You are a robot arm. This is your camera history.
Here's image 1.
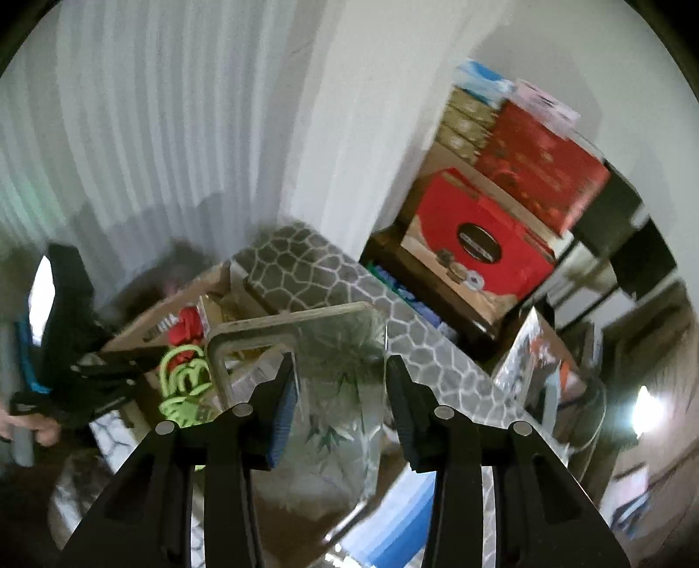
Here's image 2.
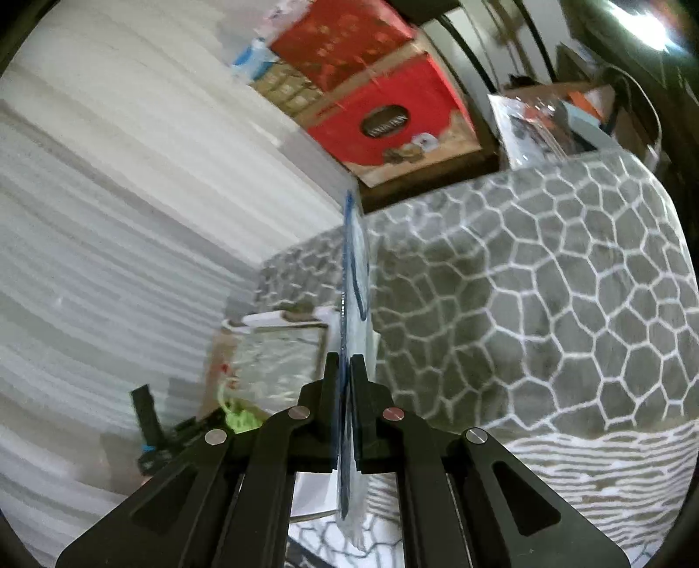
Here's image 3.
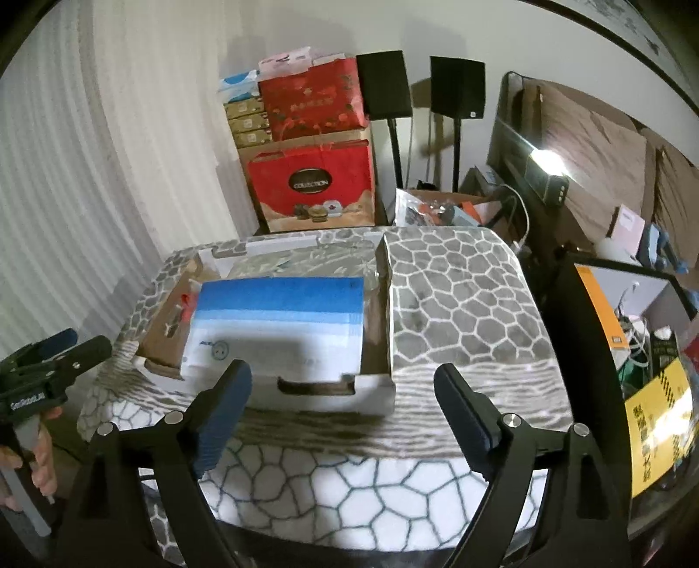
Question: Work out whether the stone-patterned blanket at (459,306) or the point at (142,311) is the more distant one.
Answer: For the stone-patterned blanket at (459,306) versus the point at (142,311), the deeper object is the point at (142,311).

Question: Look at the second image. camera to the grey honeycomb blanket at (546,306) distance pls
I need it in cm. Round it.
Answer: From the lens, the grey honeycomb blanket at (546,306) is about 16cm away.

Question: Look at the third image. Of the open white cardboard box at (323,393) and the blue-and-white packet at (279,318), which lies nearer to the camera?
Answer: The open white cardboard box at (323,393) and the blue-and-white packet at (279,318) differ in depth, and the closer of them is the open white cardboard box.

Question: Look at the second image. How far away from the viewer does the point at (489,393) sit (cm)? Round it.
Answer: The camera's distance to the point at (489,393) comes out to 16cm.

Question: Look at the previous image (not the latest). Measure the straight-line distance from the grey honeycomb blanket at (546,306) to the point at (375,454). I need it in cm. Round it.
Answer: Measured point to point, the grey honeycomb blanket at (546,306) and the point at (375,454) are 17cm apart.

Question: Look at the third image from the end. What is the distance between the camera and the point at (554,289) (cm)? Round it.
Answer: The camera's distance to the point at (554,289) comes out to 82cm.

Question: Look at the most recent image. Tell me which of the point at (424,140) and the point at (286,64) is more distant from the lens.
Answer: Ranking the point at (424,140) and the point at (286,64) by depth, the farther comes out as the point at (424,140).

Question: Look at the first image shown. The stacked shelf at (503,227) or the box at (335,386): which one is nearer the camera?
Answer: The nearer to the camera, of the stacked shelf at (503,227) and the box at (335,386), is the box.

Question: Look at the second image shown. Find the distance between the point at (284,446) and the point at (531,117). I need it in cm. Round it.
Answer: The distance from the point at (284,446) to the point at (531,117) is 67cm.

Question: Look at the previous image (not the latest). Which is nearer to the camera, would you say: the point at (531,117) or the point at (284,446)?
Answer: Looking at the point at (531,117) and the point at (284,446), the camera sits closer to the point at (284,446).

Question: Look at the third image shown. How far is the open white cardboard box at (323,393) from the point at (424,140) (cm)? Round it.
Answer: The 3D distance between the open white cardboard box at (323,393) and the point at (424,140) comes to 109cm.

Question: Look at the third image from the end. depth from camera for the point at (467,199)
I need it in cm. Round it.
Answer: The estimated depth of the point at (467,199) from the camera is 49cm.

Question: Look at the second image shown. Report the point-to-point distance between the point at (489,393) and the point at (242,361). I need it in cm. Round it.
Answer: The straight-line distance between the point at (489,393) and the point at (242,361) is 26cm.

